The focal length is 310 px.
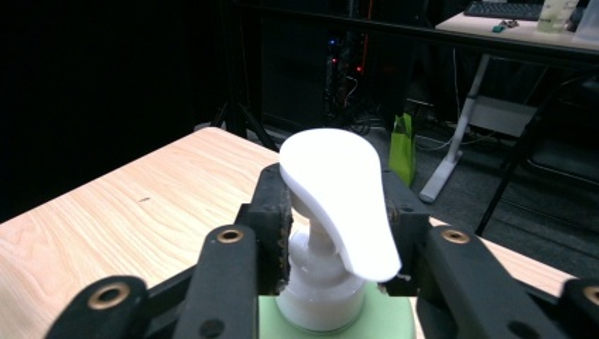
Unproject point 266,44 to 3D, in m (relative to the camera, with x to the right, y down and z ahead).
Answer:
(-0.169, -0.667, 1.622)

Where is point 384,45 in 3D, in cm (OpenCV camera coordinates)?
(48.3, -69.2, 170.0)

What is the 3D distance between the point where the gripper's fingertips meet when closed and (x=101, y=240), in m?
0.392

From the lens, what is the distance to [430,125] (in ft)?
6.350

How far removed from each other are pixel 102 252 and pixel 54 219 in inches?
4.40

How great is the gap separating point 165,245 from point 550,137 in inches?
45.32

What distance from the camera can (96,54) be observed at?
3.608 feet

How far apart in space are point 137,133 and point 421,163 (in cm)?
140.5

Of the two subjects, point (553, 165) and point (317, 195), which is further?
point (553, 165)

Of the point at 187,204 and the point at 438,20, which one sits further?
the point at 438,20

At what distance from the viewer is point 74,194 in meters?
0.468

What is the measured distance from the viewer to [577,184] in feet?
2.926

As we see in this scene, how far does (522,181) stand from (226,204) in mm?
1583

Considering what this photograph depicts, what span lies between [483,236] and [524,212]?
0.283 meters

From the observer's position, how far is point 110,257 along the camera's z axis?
0.370 metres

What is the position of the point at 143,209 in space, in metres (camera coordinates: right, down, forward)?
(-0.223, 0.057, 0.441)

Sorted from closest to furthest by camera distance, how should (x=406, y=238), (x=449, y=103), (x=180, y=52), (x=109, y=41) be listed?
1. (x=406, y=238)
2. (x=109, y=41)
3. (x=180, y=52)
4. (x=449, y=103)

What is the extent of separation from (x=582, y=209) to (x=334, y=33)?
1456mm

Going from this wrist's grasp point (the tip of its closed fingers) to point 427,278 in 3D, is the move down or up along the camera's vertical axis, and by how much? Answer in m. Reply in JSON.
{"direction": "down", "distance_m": 0.018}

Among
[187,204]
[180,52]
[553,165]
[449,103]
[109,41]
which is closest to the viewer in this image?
[187,204]

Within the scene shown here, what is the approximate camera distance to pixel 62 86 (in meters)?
1.043

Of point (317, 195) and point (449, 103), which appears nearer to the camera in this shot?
point (317, 195)

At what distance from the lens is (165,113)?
145.9 cm

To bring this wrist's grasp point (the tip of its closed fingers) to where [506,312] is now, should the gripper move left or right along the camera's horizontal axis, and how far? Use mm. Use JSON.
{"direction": "right", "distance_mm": 25}

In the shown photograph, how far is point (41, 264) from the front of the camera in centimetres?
36.1

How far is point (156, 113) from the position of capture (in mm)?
1407

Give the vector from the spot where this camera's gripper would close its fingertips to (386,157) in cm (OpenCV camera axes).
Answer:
(46.5, -7.6, 153.5)
